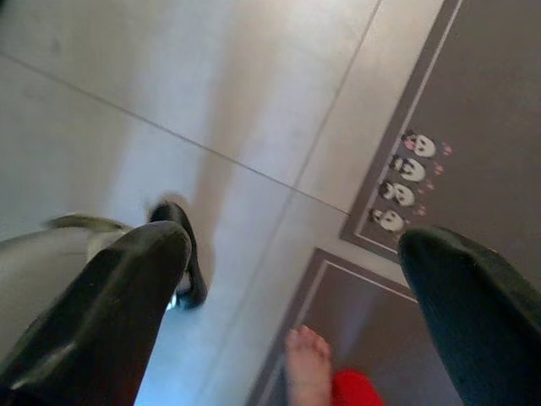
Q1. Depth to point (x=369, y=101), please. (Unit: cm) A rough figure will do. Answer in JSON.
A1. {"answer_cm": 65}

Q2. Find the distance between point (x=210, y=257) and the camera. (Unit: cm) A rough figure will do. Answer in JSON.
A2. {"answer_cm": 65}

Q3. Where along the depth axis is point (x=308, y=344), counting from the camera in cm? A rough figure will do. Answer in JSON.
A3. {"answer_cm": 61}

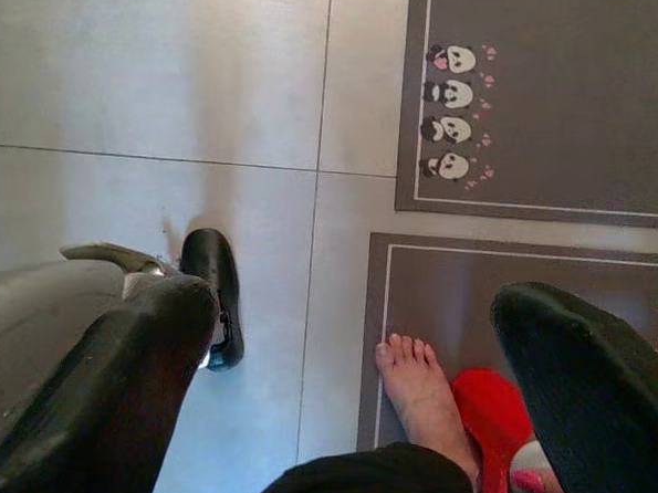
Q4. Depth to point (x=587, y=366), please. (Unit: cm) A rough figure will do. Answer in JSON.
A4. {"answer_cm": 7}

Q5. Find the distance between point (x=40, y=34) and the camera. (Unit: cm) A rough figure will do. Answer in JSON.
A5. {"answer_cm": 60}

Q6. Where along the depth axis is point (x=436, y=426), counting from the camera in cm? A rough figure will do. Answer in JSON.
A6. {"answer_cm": 56}

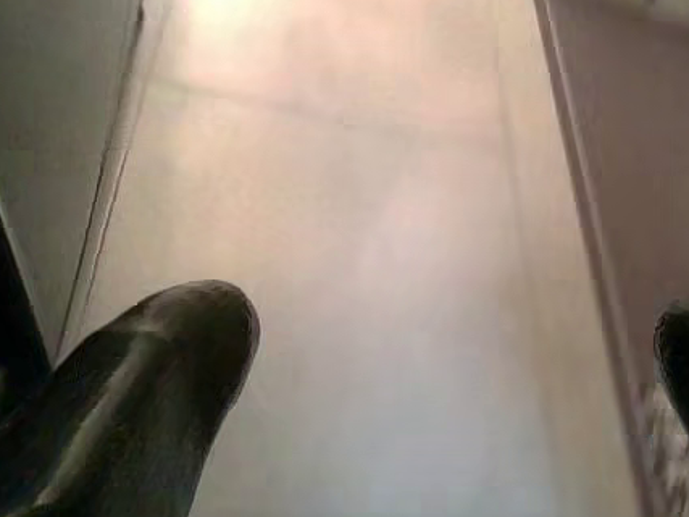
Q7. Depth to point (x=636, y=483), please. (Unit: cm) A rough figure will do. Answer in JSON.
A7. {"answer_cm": 83}

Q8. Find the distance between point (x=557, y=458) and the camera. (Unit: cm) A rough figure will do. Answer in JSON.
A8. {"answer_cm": 82}

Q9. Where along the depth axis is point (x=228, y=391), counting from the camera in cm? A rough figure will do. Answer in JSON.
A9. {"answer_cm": 10}

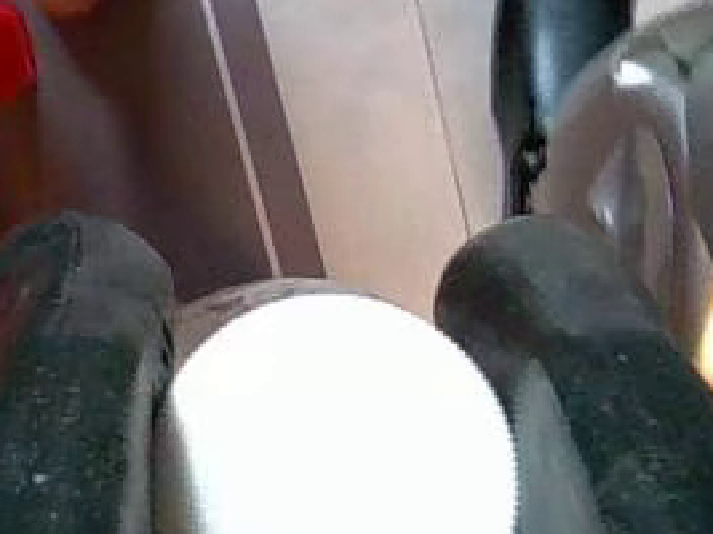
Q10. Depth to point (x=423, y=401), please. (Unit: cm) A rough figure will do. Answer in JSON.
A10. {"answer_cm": 8}

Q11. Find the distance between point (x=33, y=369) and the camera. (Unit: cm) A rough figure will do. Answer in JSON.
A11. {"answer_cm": 7}

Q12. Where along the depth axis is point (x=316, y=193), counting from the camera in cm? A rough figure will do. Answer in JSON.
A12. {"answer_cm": 65}

